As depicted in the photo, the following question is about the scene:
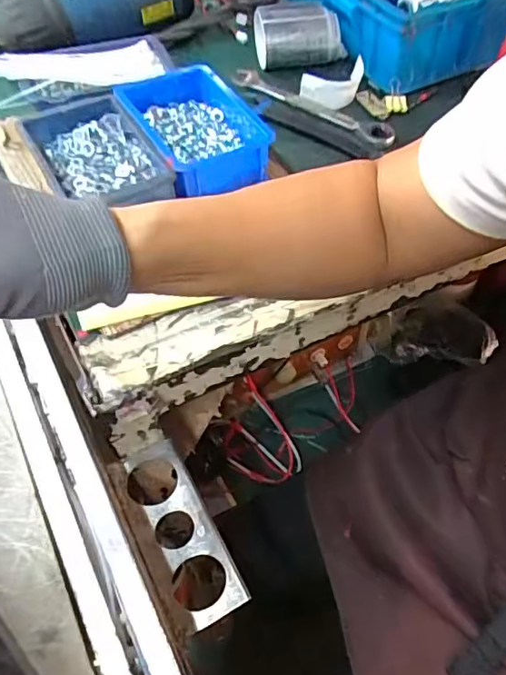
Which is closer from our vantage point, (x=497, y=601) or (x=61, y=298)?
(x=61, y=298)

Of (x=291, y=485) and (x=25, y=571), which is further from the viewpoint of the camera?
(x=291, y=485)

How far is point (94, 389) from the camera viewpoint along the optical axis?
40.5cm

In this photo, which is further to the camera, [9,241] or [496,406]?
[496,406]

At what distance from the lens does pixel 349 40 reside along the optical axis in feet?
2.22

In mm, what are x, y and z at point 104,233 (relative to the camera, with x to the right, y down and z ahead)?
(-67, -46, 264)

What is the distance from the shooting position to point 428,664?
421 mm

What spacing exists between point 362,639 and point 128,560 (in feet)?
0.82

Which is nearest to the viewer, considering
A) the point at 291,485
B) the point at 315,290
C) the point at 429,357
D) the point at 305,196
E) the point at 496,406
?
the point at 305,196

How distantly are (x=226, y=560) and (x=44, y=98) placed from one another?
0.45m

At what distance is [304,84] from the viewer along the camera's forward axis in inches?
24.66

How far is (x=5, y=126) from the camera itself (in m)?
0.61

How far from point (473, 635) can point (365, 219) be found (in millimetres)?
339

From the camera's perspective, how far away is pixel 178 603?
368 millimetres

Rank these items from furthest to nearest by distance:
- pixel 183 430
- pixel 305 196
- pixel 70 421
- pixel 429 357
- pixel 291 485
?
1. pixel 429 357
2. pixel 291 485
3. pixel 183 430
4. pixel 70 421
5. pixel 305 196

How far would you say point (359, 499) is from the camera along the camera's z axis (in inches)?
20.56

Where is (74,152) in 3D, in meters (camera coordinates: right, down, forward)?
(-0.158, -0.162, 0.528)

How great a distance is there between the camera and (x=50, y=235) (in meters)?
0.25

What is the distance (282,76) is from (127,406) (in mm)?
478

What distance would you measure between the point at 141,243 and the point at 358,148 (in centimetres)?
39.0

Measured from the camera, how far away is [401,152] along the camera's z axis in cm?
35.8

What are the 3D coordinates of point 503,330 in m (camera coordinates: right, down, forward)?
(0.390, -0.010, 0.802)

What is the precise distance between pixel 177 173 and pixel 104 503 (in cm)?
27.0
